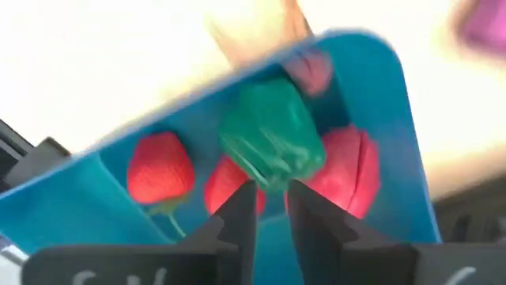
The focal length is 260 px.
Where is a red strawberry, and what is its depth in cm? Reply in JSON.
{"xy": [160, 174], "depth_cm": 14.6}
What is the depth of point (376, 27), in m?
0.13
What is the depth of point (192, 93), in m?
0.16
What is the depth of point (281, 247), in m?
0.21
